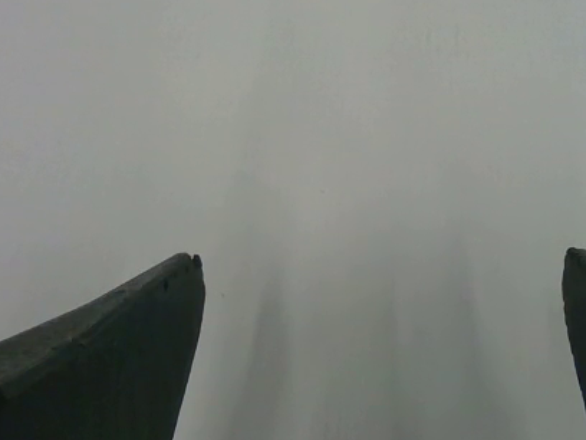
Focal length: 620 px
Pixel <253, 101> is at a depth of 24.0 centimetres.
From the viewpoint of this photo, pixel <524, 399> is 18.2 centimetres away.
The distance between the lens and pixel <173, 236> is 22.0 centimetres.
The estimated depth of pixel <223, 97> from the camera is 24.3 centimetres.
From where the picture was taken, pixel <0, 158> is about 24.3 centimetres away.
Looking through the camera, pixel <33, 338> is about 10.1 centimetres away.
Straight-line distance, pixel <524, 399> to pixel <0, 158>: 20.1 centimetres.
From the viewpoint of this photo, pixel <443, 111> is 22.8 centimetres away.
